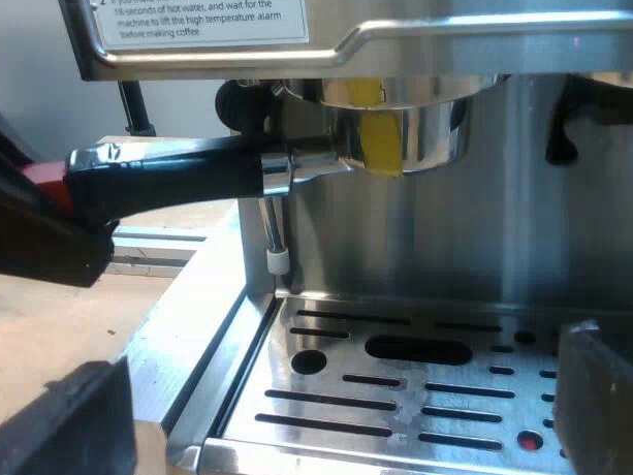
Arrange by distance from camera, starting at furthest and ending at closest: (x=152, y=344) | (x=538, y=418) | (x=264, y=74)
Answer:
(x=152, y=344) > (x=538, y=418) > (x=264, y=74)

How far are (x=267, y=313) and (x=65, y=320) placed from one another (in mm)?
192

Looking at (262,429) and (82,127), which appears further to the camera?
(82,127)

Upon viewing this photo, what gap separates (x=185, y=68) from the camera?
0.207 m

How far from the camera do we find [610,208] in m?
0.312

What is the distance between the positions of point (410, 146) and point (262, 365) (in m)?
0.148

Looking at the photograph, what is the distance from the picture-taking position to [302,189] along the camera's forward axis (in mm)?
350

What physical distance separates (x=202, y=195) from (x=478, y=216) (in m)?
0.151

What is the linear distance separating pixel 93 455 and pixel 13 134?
0.199 m

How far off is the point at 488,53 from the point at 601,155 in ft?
0.483

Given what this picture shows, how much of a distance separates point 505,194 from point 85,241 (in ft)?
0.664

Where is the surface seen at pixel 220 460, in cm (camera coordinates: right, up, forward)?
(-4.4, -10.1, 28.8)

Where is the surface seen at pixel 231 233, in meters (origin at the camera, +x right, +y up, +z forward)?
(-0.063, 0.003, 0.470)

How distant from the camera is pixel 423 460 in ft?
0.899

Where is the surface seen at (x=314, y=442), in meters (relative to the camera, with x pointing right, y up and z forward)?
(-0.001, -0.094, 0.288)

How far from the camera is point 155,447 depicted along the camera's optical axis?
32.8 cm

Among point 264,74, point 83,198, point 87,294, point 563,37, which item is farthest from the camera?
point 87,294

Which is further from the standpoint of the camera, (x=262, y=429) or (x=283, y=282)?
(x=283, y=282)

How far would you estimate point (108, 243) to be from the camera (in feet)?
0.807

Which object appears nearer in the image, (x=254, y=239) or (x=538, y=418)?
(x=538, y=418)

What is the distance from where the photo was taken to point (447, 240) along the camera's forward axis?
1.129ft

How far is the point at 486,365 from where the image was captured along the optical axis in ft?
1.045

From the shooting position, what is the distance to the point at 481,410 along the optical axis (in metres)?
0.294
